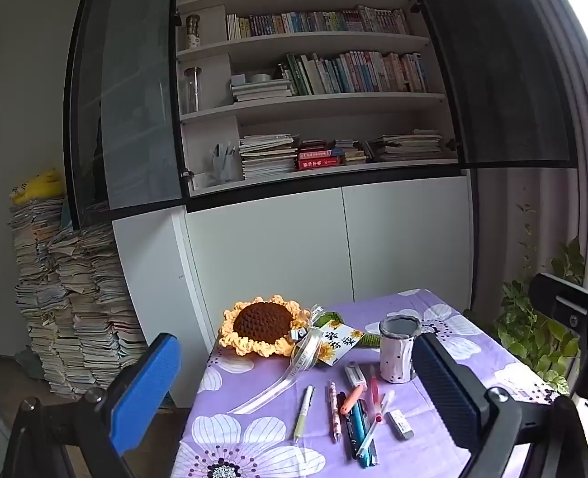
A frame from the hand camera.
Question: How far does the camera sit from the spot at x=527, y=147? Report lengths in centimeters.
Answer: 60.3 centimeters.

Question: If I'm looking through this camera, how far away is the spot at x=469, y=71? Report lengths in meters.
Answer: 0.755 meters.

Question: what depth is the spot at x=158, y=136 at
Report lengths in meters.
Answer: 0.803 meters.

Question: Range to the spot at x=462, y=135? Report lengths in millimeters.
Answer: 902 millimeters.

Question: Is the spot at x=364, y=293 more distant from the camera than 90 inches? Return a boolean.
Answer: False

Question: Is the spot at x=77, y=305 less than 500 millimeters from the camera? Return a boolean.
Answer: False

